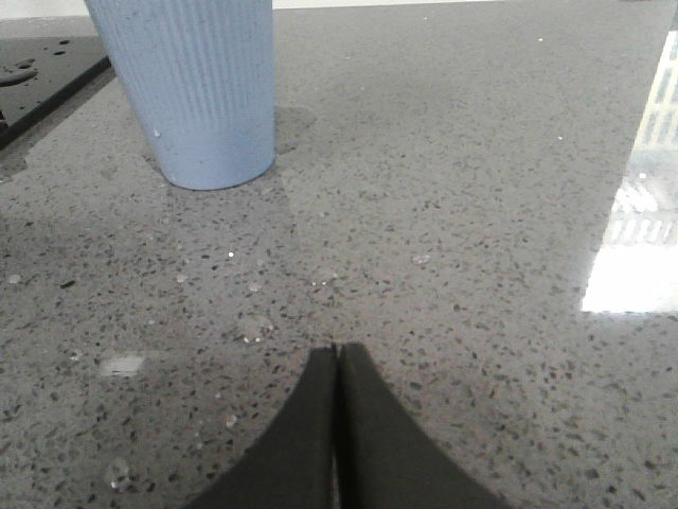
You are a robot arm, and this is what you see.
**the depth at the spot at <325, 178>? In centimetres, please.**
25.7 cm.

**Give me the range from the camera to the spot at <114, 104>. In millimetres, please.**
Somewhere near 338 mm.

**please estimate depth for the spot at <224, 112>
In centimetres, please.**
22.2 cm.

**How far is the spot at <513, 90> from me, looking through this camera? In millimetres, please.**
334 mm, roughly.

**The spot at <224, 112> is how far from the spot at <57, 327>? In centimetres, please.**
The distance is about 10.5 cm.

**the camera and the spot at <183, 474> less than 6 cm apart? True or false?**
false

